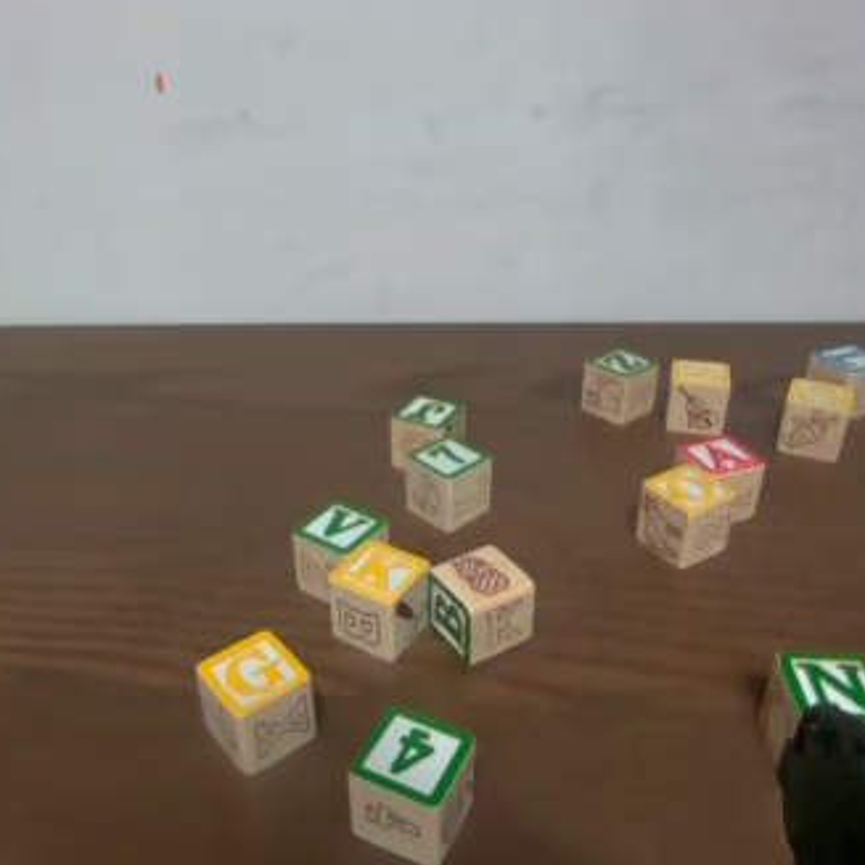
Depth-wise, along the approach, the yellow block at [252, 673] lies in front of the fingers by 15.8 cm.
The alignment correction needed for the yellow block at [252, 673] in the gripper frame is 3.4 cm left and 12.3 cm down.
